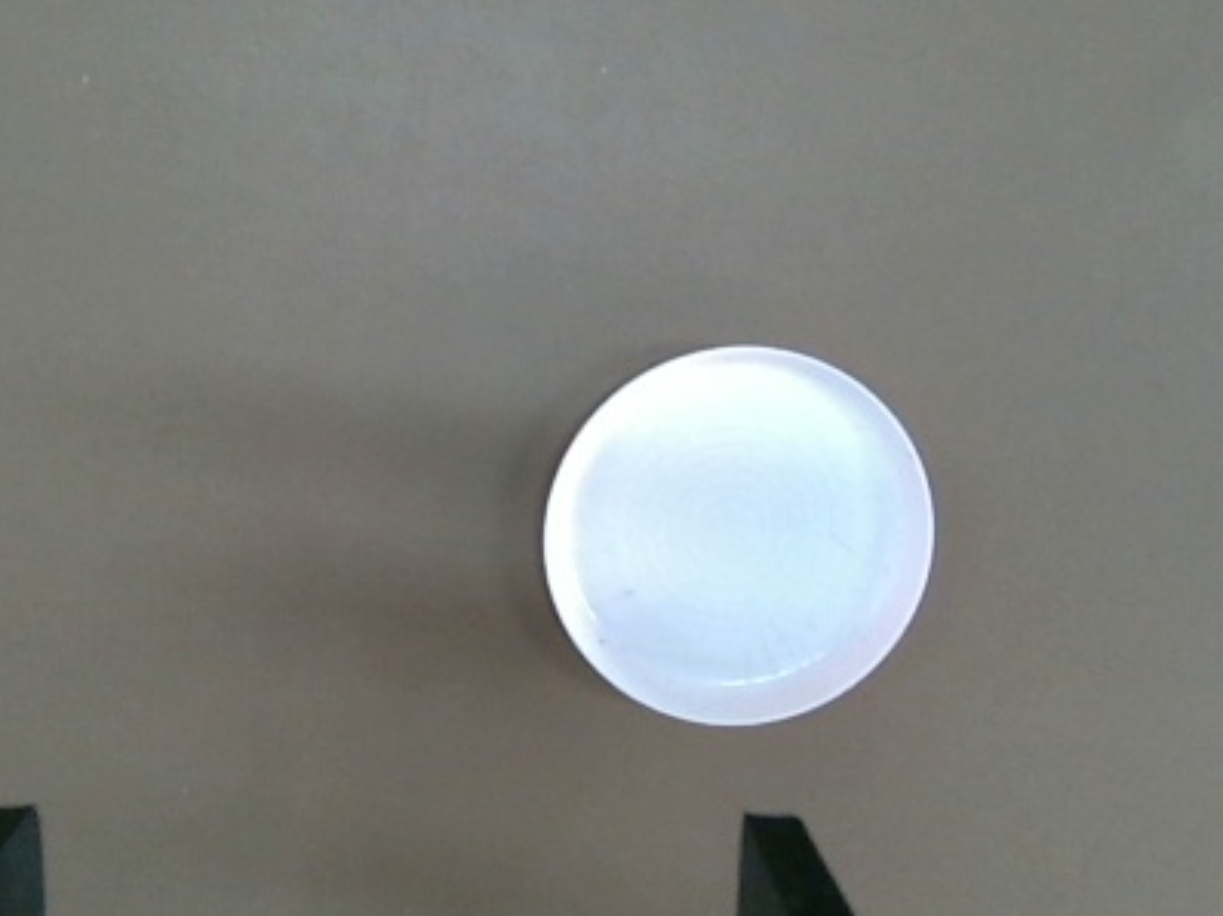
| estimated depth of the white plate | 577 mm |
| width of the white plate in scene | 184 mm |
